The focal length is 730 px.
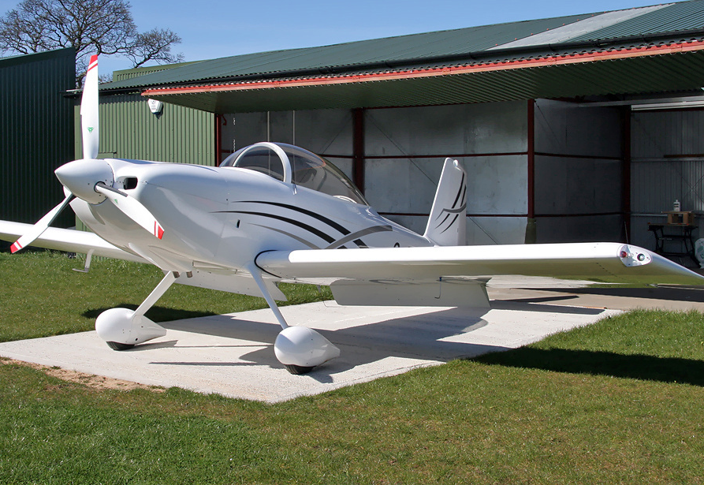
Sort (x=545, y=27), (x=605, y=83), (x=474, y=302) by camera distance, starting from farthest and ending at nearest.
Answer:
1. (x=545, y=27)
2. (x=605, y=83)
3. (x=474, y=302)

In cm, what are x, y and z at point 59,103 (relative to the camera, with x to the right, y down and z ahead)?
(-925, -439, 2309)

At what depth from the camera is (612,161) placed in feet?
58.5

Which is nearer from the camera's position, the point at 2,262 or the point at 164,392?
the point at 164,392

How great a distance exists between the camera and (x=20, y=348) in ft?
24.8

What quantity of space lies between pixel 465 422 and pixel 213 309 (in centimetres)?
608

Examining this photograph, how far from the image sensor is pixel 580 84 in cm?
1240

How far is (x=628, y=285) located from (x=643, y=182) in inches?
227

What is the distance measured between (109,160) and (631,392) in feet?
15.7

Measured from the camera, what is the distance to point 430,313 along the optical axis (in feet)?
33.9

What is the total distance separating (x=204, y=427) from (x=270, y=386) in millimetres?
1364

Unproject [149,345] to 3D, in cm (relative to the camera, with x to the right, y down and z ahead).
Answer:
(-221, 112, 794)

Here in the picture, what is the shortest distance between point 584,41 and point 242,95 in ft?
20.6

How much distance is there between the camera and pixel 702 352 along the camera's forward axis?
7.44 m

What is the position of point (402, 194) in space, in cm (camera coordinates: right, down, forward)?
(113, -107, 1643)

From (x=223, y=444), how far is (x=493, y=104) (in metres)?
12.0

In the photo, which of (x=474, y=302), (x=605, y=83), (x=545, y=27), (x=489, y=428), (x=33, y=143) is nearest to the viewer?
(x=489, y=428)

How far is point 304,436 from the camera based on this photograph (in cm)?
474

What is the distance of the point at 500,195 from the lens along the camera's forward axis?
1505cm

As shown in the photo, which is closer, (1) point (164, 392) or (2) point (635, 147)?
(1) point (164, 392)

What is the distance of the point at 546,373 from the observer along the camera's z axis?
21.7 feet

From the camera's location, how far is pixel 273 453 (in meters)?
4.36

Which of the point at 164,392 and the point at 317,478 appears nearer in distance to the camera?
the point at 317,478
